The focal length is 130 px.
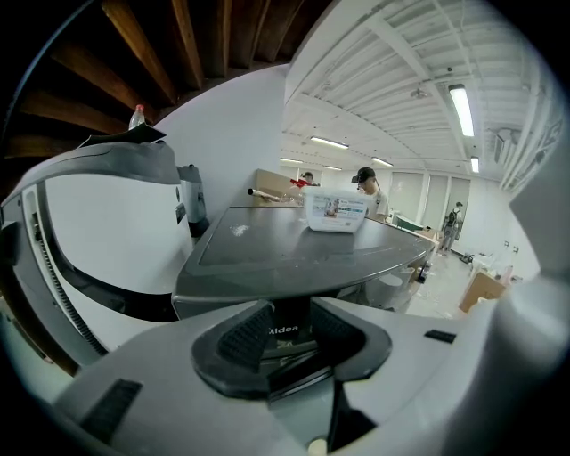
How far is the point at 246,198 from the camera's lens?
1435 mm

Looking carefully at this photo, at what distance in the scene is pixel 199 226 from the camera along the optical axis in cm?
92.4

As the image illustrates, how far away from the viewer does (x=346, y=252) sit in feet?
0.690

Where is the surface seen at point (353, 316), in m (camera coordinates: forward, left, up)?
(0.061, -0.036, -0.048)

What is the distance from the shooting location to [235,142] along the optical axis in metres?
1.194

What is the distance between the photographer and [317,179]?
4921mm

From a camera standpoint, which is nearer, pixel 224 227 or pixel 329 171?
pixel 224 227

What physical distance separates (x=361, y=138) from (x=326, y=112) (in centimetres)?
146.9

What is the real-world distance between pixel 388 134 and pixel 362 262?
154.41 inches

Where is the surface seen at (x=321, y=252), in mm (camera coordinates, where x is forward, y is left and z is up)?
(209, -56, -37)

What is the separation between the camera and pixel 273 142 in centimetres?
137.2

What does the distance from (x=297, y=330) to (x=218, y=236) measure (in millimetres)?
208

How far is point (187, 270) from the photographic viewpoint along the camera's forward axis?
13.6 cm

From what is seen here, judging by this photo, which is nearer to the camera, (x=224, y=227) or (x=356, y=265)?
(x=356, y=265)

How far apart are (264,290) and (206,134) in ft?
5.095

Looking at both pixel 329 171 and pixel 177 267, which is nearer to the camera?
pixel 177 267

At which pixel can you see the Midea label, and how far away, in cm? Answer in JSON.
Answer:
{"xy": [281, 331], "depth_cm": 13.0}

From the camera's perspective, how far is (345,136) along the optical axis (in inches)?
119.55
